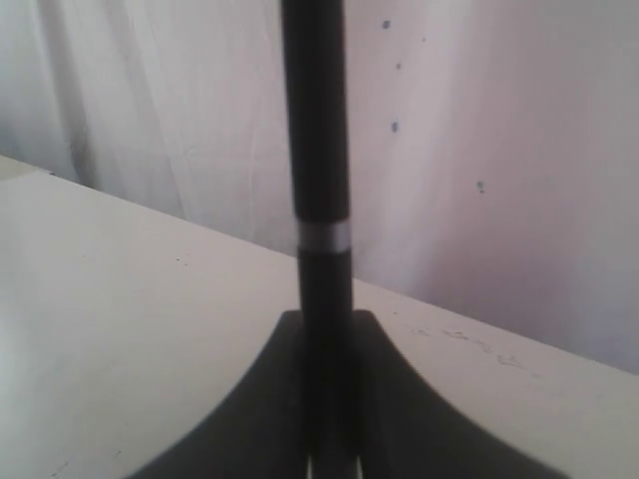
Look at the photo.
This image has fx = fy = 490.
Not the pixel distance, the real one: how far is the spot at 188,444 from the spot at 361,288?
454 mm
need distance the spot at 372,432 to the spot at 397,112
482 mm
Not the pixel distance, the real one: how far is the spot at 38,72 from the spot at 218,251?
924 mm
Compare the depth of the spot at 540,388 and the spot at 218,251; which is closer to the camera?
the spot at 540,388
